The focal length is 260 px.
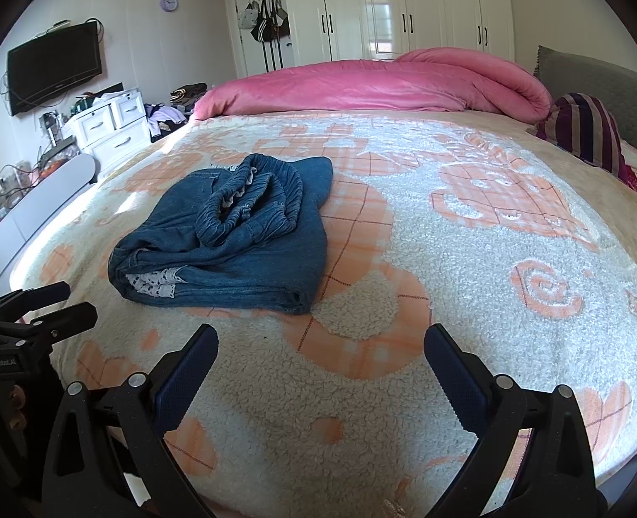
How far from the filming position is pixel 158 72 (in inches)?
58.15

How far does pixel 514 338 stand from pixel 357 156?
32.7 cm

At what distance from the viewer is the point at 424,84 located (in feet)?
2.238

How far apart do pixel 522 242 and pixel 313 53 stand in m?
2.765

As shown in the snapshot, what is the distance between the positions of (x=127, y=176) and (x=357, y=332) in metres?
0.642

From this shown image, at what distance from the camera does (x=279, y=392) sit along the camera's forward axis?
0.414ft

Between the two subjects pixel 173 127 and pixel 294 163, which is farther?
pixel 173 127

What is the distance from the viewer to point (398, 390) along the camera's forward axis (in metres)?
0.119

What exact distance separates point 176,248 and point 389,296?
0.521 feet

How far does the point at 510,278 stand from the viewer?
0.521ft

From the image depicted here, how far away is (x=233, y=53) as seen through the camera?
2.454 meters

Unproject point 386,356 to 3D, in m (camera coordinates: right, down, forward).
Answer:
(0.039, 0.056, 0.135)

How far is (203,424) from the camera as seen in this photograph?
0.112 metres

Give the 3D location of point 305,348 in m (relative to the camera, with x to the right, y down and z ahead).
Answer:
(-0.008, 0.053, 0.145)

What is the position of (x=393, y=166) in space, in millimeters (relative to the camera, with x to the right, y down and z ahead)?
(105, -128, 329)

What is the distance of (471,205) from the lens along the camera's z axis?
24.3 centimetres

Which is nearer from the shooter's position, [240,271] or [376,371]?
[376,371]

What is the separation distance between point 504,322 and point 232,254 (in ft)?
0.658

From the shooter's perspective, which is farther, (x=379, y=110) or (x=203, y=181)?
(x=379, y=110)

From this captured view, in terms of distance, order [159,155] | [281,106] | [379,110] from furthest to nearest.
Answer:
[281,106] > [379,110] > [159,155]

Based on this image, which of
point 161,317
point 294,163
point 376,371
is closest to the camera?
point 376,371

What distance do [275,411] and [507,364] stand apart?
5.37 inches

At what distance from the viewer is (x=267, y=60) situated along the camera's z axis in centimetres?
253.9
